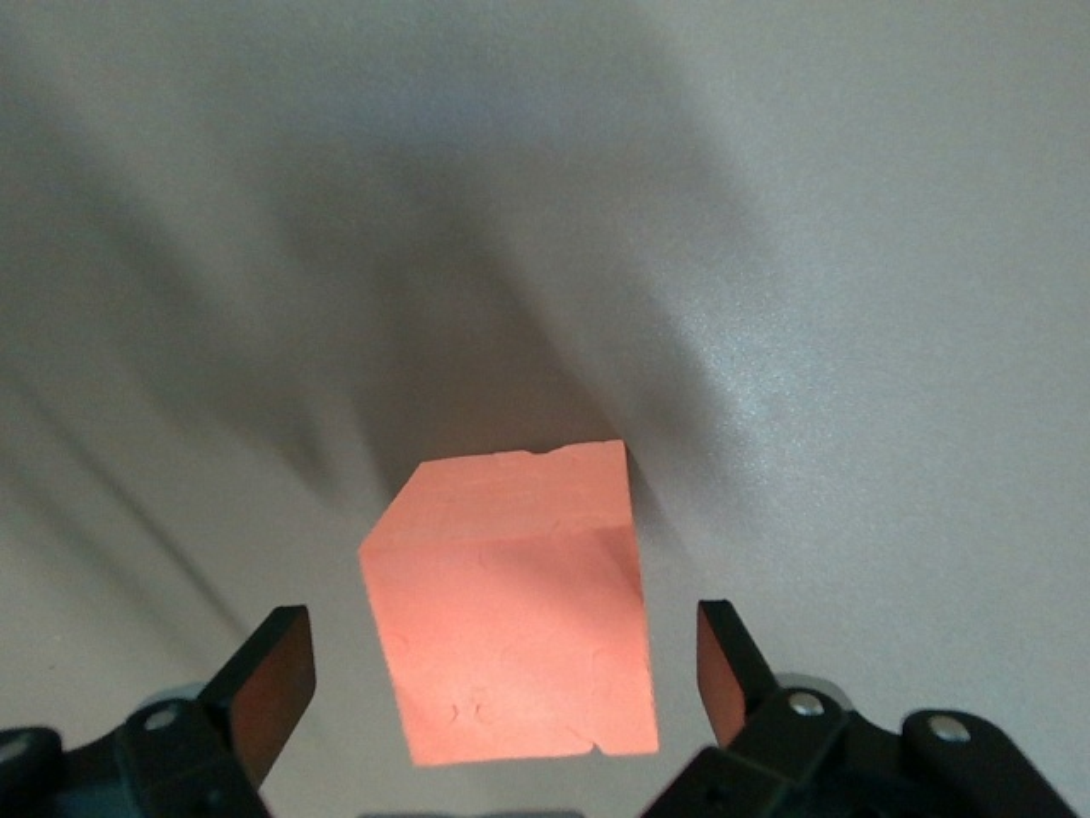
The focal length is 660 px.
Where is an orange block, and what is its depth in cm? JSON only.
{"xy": [501, 561], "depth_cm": 14.6}
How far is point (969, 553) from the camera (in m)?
0.201
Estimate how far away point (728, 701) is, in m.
0.125
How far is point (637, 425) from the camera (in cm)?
20.0
